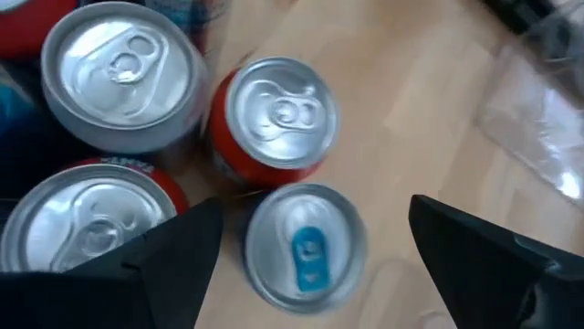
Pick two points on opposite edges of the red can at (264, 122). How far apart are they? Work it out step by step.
Actual span ≈ 6.1 cm
Opposite edges: (209, 122), (338, 122)
Apparent span = 338 - 209 = 129 px
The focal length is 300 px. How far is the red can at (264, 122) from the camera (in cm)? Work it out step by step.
Distance from the camera = focal length · actual span / apparent span = 300 · 6.1 / 129 = 14.2 cm
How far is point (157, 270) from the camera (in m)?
0.061
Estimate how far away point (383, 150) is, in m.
0.297
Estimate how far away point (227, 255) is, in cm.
23.4
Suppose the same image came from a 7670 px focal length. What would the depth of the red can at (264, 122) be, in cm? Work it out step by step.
Distance from the camera = focal length · actual span / apparent span = 7670 · 6.1 / 129 = 362.7 cm
